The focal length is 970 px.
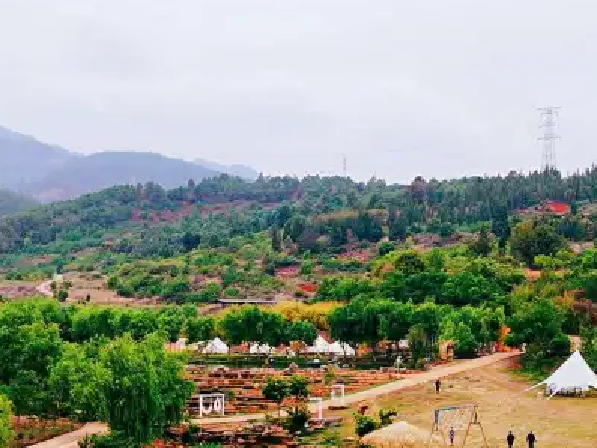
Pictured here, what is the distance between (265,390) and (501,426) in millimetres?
14479

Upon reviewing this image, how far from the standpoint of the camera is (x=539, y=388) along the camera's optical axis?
50229 mm

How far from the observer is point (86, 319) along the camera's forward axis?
72541 mm

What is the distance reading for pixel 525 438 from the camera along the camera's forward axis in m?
37.0

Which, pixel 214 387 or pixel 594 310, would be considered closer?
pixel 214 387

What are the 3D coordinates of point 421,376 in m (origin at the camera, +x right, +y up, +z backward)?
(7.50, -9.32, -59.24)

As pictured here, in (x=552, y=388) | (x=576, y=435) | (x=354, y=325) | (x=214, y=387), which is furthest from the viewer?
(x=354, y=325)

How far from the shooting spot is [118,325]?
71.5m

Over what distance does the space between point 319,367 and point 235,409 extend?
14.5 metres

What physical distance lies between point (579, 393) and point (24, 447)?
2608 cm

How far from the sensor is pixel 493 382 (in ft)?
180

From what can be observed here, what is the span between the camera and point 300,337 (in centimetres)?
7321

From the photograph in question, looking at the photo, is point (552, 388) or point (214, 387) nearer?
point (552, 388)

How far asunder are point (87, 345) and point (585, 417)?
2566cm

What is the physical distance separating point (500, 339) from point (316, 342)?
44.9 ft

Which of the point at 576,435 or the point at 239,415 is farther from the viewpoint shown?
the point at 239,415

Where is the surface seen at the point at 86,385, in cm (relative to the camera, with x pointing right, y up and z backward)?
(-907, -692, -4090)

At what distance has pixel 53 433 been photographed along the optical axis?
43.6 meters

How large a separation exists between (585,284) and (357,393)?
26.7 meters

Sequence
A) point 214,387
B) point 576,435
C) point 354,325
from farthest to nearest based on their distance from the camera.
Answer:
point 354,325 > point 214,387 > point 576,435

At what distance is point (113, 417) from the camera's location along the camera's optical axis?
132 ft

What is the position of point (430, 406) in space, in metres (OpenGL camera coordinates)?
(6.63, -9.18, -48.71)

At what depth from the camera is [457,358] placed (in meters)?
68.8
